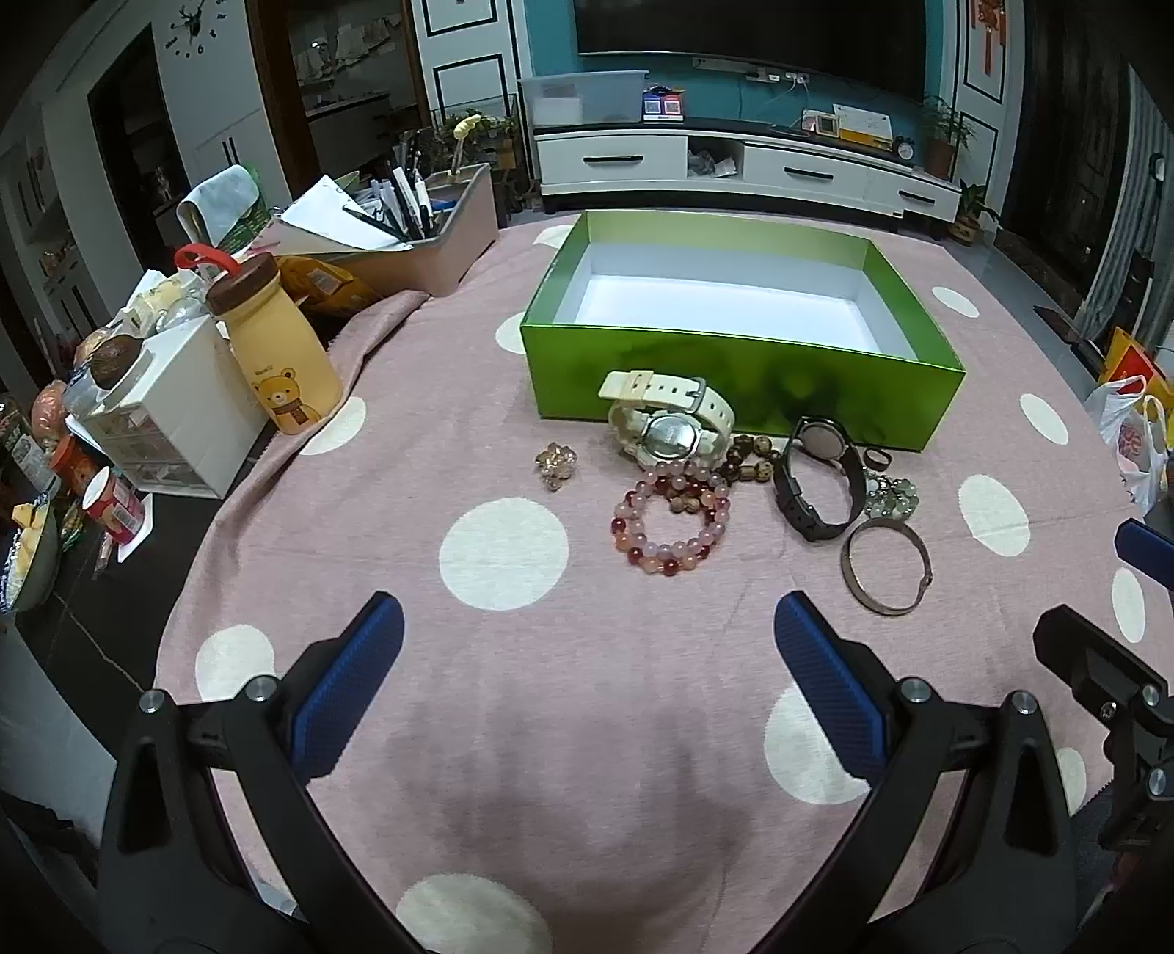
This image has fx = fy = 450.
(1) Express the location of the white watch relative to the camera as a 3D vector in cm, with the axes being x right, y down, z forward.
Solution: (4.8, -1.5, 25.7)
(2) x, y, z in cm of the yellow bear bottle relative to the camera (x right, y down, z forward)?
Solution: (-22.8, -8.3, 27.0)
